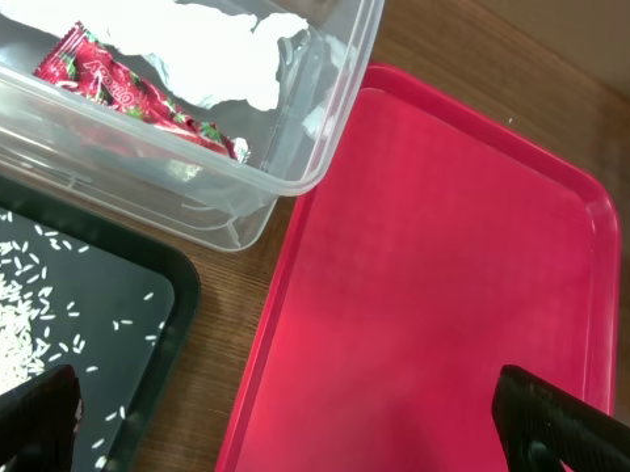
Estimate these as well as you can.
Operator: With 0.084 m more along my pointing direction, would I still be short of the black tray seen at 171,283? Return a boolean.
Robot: true
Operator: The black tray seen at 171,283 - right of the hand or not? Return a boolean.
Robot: false
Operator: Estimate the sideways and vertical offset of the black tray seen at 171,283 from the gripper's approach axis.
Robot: 0.072 m to the left / 0.067 m down
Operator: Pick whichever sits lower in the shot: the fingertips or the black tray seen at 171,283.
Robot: the fingertips
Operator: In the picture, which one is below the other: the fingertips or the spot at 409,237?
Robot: the fingertips
